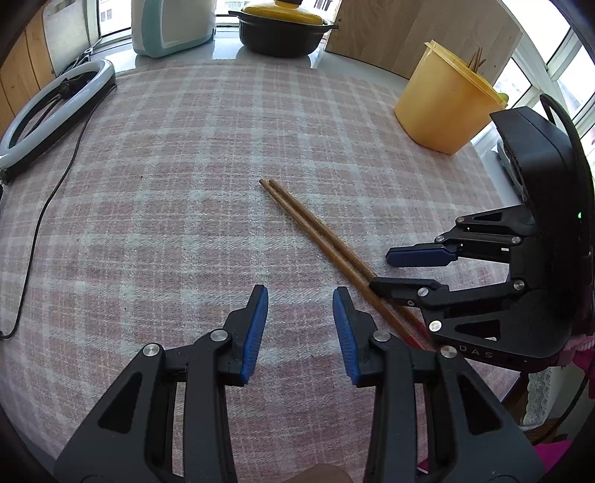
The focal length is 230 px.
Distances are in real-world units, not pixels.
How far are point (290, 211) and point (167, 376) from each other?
14.4cm

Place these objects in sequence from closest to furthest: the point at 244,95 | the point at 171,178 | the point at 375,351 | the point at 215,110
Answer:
the point at 375,351, the point at 171,178, the point at 215,110, the point at 244,95

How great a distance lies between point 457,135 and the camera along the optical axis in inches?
9.93

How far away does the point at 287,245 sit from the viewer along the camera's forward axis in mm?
170

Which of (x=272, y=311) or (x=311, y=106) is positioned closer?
(x=272, y=311)

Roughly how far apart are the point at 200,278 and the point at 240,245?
37mm

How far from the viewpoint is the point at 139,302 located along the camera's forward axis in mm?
125

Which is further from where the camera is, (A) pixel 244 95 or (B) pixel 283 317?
(A) pixel 244 95

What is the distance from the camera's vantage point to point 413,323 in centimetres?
16.2

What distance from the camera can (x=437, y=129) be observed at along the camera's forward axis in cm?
24.9

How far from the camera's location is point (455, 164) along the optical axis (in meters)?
0.297

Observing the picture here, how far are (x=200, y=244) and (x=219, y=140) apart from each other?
106mm

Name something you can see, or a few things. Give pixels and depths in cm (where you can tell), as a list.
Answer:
- teal appliance (171, 26)
- yellow tub (442, 108): 21.7 cm
- ring light (48, 108)
- chopsticks (316, 230): 17.9 cm
- wooden board (409, 33)
- yellow lid (284, 13)

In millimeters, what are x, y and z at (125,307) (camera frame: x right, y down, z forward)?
(-120, 50, 120)

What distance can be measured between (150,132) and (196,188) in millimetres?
97

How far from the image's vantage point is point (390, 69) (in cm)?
41.6

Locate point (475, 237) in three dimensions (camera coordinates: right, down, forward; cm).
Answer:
(12.3, 0.1, 12.4)

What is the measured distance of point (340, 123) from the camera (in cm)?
25.1
